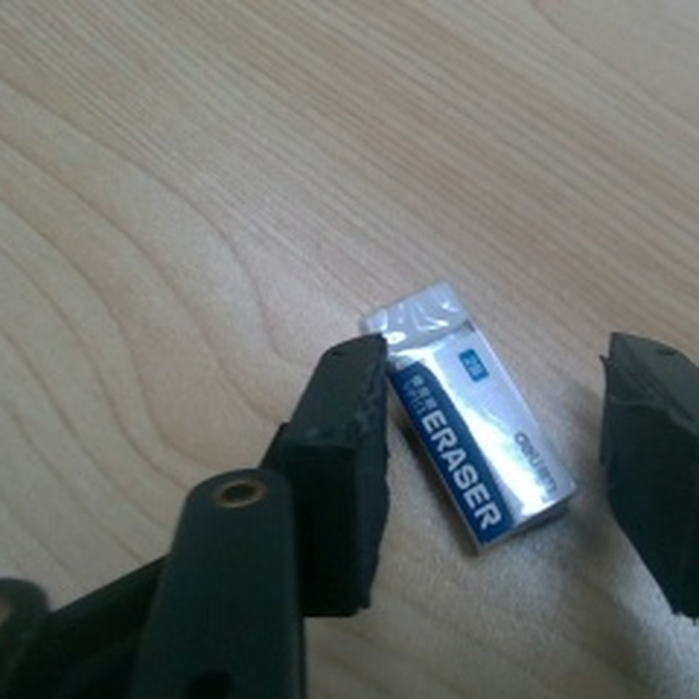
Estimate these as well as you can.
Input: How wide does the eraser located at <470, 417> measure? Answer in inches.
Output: Around 0.7 inches, I'd say.
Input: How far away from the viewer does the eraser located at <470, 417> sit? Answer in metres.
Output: I'd say 0.105 metres.
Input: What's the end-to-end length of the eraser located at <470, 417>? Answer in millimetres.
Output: It's about 45 millimetres long.
